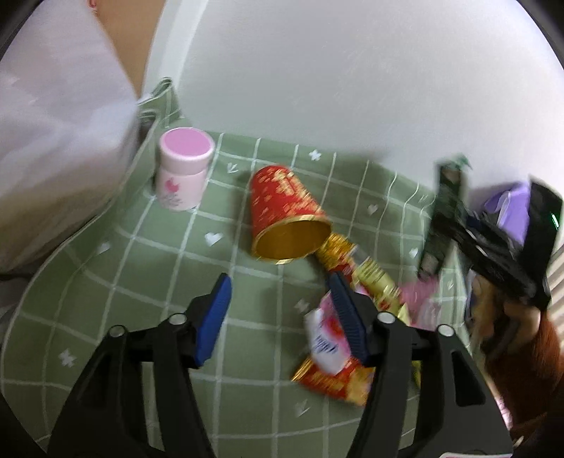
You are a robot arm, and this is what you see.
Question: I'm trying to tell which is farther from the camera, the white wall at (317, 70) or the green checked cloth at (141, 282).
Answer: the white wall

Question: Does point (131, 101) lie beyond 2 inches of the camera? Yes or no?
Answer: yes

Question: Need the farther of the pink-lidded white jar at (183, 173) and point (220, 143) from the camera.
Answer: point (220, 143)

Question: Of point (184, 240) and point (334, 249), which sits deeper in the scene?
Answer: point (334, 249)

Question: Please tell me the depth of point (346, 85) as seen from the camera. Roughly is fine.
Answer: 8 inches

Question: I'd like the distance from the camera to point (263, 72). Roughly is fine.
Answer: 8 inches

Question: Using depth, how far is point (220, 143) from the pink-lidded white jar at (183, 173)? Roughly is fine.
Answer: 4 inches

